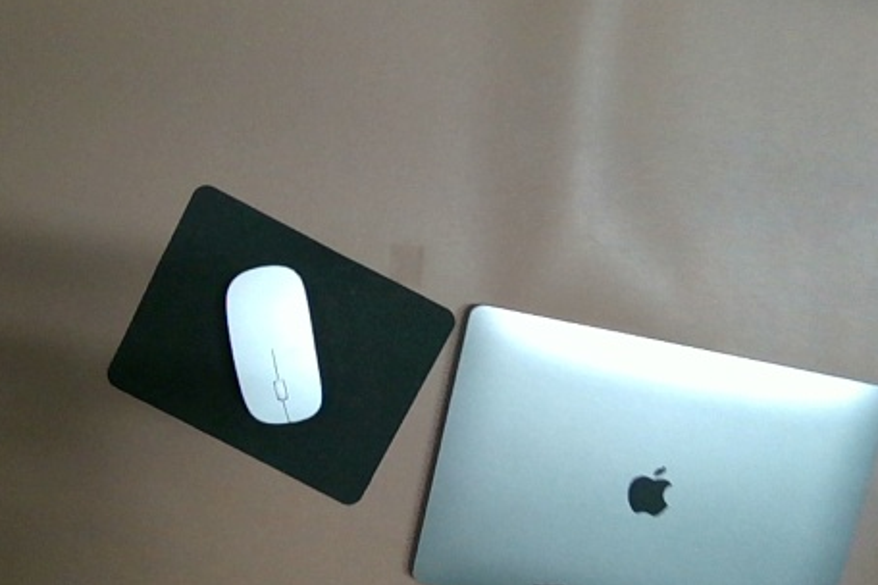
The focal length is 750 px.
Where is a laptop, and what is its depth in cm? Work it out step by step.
Location: (678, 483)
Edge pixels: (442, 442), (853, 526)
Apparent span = √((853 - 442)² + (526 - 442)²) = 419 px
True span ≈ 30.2 cm
Depth = focal length × true span / apparent span = 750 × 30.2 / 419 = 54.1 cm
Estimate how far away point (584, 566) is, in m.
0.539
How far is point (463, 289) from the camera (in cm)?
52.5
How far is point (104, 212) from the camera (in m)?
0.528
